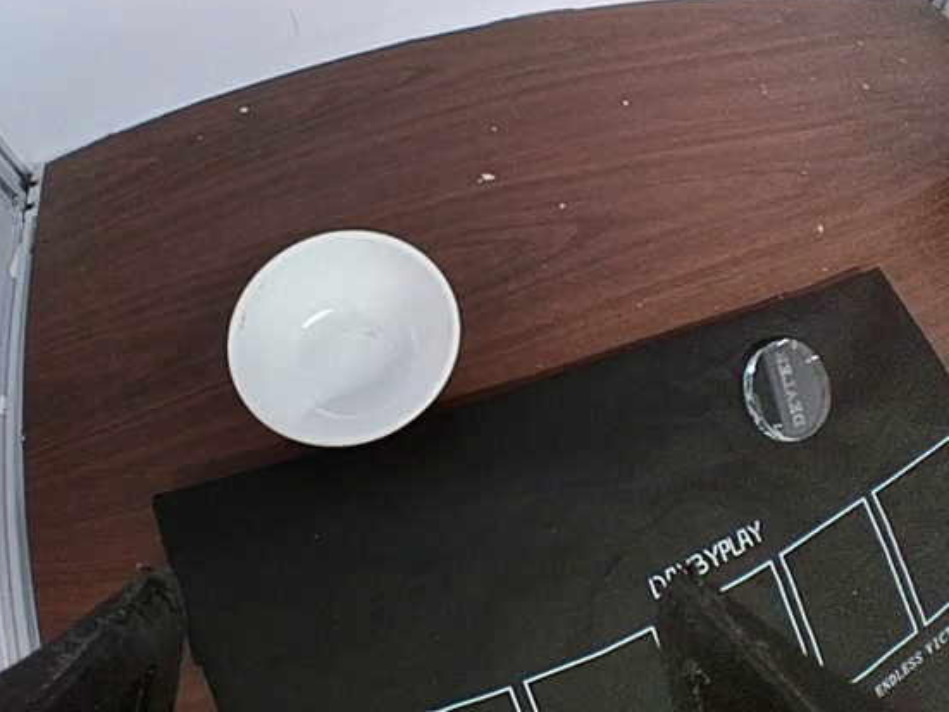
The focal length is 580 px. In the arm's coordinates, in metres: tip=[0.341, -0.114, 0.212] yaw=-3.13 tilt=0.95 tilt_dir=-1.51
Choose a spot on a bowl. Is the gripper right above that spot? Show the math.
Bowl: at (341, 349)
Where the gripper would land: (456, 611)
Offset right in the image ≈ -0.060 m
Offset up in the image ≈ 0.141 m
Image right, in the arm's axes = (cos(yaw), sin(yaw)) = (cos(-3.13), sin(-3.13)) = (-1.000, -0.012)
Image up, in the arm's axes = (-sin(yaw), cos(yaw)) = (0.012, -1.000)
Move = offset right * image right + offset up * image up = -0.060 * (-1.000, -0.012) + 0.141 * (0.012, -1.000) = (0.062, -0.140) m
Goal = tip + move = (0.341, -0.114) + (0.062, -0.140) = (0.403, -0.254) m
Length of the move = sqrt(0.062^2 + (-0.140)^2) = 0.153 m
Lined up (within 0.02 m)? 0.153 >= 0.02, so no
